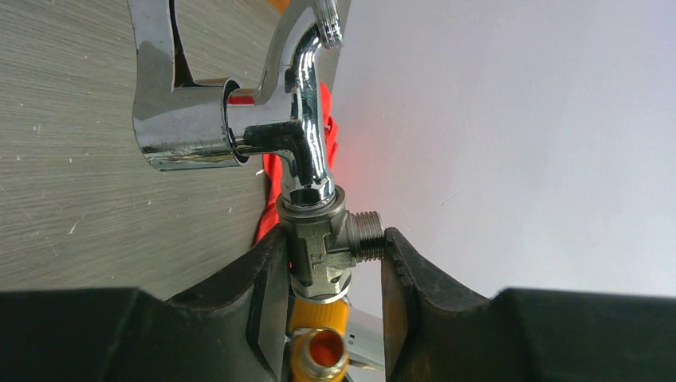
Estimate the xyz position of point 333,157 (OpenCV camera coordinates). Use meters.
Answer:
(-0.010, -0.085, 0.815)

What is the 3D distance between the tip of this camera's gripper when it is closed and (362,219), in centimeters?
2.5

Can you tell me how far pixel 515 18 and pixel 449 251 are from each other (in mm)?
517

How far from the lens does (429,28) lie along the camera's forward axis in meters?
0.749

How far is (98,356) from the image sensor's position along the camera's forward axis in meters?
0.032

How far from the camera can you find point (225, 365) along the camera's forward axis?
62 millimetres

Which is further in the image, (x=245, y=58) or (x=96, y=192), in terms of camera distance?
(x=245, y=58)

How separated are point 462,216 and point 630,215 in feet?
1.064

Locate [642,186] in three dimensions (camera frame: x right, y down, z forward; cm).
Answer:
(61.0, -1.3, 68.2)

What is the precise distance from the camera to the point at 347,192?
0.841 meters

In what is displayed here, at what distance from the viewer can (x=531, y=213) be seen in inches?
29.19

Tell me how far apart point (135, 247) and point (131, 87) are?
0.157 m

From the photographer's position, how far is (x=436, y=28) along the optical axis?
2.445 ft

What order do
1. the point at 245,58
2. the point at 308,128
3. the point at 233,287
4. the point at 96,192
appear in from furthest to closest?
the point at 245,58, the point at 96,192, the point at 308,128, the point at 233,287

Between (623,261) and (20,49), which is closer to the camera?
(20,49)

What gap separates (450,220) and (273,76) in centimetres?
74.5

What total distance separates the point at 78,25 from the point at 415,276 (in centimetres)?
29.2

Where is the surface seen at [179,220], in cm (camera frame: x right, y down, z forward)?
(-18.3, 3.1, 39.8)

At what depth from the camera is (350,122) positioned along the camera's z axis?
2.684 feet

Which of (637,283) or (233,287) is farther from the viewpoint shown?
(637,283)

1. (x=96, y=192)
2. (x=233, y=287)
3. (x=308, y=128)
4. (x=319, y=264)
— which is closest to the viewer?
(x=233, y=287)

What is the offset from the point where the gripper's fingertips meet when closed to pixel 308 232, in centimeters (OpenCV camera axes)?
(-0.8, -0.4, -2.9)

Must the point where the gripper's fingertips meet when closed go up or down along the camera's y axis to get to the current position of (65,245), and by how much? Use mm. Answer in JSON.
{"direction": "down", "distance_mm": 24}

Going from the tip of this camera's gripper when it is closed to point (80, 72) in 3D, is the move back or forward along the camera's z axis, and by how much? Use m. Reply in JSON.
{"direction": "forward", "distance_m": 0.101}

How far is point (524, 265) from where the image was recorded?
29.82 inches

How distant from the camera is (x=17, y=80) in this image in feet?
0.709

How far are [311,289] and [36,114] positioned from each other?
234mm
